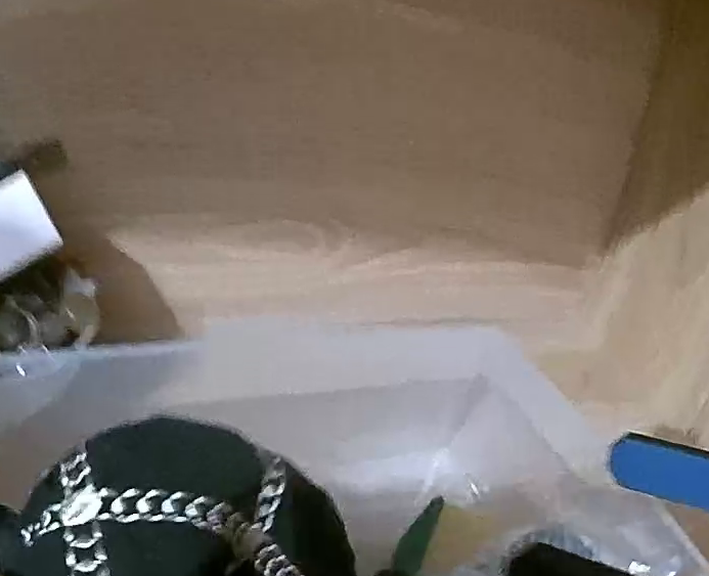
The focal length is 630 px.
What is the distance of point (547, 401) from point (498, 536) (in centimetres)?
6.9

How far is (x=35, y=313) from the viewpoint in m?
0.240

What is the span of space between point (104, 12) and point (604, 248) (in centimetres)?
41.2

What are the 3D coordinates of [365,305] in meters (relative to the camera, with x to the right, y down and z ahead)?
(0.007, 0.011, 0.421)

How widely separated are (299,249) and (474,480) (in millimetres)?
166

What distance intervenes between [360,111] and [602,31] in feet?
0.673

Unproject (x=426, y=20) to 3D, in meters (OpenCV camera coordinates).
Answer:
(0.049, -0.155, 0.344)

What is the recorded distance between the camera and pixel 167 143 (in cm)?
30.8

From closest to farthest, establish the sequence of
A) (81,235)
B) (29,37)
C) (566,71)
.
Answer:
(29,37)
(81,235)
(566,71)

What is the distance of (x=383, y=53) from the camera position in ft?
1.122

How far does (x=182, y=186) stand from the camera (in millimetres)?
323

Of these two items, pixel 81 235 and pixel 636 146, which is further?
pixel 636 146

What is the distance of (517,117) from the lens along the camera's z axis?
40.7 cm

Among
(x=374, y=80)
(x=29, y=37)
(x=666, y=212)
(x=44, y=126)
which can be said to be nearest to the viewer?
(x=29, y=37)

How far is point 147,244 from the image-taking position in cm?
32.8

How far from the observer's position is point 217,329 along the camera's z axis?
37.3 centimetres

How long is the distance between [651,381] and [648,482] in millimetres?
303

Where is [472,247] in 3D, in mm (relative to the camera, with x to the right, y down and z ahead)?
(84, -31, 442)

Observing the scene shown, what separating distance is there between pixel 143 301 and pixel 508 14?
288mm

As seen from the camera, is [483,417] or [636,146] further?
[636,146]

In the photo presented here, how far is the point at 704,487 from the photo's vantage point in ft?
0.574

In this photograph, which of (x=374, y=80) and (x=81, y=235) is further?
(x=374, y=80)

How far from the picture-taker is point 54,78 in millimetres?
264
